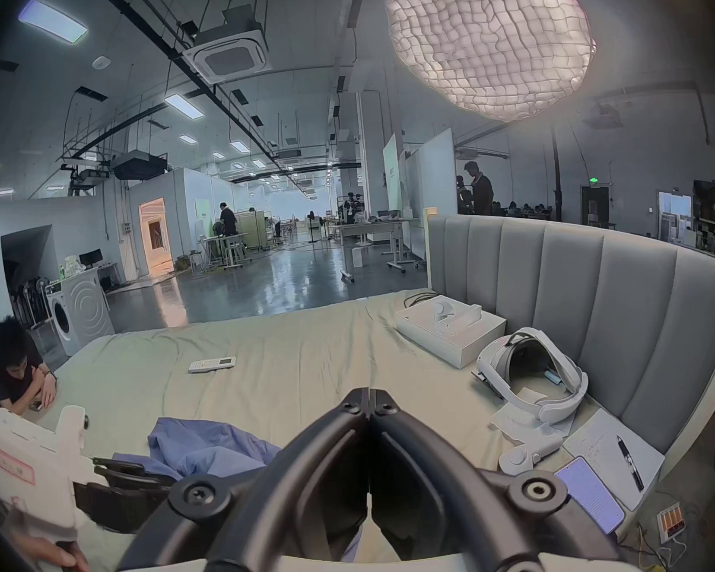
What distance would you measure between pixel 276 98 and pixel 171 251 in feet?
17.089

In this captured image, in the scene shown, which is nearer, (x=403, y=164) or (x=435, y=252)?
(x=435, y=252)

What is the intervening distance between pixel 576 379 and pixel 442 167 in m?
2.916

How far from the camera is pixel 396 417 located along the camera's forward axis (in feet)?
0.261

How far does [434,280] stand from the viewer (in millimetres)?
1095

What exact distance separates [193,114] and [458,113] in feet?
21.497

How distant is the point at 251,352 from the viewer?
745mm

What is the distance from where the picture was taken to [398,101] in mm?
5310

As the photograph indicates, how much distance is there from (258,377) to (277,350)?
0.463ft

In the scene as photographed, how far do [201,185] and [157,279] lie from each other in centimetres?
299.5

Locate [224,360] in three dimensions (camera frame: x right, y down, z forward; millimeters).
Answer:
(-424, 235, 685)

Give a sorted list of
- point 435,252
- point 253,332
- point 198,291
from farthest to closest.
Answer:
point 198,291
point 435,252
point 253,332

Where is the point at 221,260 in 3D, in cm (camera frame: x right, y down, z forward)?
(-345.4, -65.5, 563.6)

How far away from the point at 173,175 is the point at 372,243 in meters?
6.114

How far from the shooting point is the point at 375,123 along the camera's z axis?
17.729ft

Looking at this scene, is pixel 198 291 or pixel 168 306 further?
pixel 198 291

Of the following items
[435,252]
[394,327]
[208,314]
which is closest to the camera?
[394,327]

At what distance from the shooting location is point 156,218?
5.624m

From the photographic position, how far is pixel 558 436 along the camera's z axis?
0.275 meters

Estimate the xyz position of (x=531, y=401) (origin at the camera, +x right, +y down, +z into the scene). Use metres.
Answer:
(0.365, 0.245, 0.394)

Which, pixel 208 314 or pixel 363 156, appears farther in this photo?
pixel 363 156

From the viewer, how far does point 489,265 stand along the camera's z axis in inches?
27.04

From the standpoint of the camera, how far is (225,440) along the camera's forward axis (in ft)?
1.276
